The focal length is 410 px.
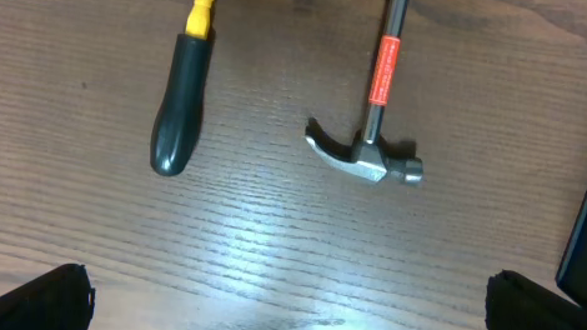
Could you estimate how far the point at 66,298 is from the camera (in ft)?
0.29

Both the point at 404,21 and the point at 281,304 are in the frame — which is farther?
the point at 281,304

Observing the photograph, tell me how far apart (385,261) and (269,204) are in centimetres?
7.8

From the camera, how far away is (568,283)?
23.6cm

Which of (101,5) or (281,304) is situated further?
(281,304)

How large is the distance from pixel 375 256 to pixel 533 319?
0.555 ft

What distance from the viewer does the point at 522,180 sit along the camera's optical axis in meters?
0.23

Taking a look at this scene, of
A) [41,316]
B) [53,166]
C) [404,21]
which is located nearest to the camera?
[41,316]

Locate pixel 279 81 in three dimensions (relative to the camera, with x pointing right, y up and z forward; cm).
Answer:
(-0.8, 4.7, 22.6)

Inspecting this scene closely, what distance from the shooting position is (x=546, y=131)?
228 millimetres

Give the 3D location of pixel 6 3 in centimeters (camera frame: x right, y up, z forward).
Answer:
(-16.1, 9.0, 22.0)

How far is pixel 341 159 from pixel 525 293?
0.14 metres

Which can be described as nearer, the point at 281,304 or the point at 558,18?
the point at 558,18

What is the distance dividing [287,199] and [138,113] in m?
0.10

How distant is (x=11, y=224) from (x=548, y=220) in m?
0.32

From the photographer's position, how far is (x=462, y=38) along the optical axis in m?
0.22

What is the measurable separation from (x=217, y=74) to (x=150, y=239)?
0.356 ft

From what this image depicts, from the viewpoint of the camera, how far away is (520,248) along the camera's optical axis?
0.24 metres

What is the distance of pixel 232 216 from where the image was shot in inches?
9.61

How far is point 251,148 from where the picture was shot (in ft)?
0.77

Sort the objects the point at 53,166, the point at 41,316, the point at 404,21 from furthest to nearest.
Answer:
the point at 53,166 > the point at 404,21 > the point at 41,316

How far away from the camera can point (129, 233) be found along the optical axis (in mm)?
248

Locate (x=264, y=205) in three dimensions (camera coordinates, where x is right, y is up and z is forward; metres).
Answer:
(-0.017, -0.024, 0.242)
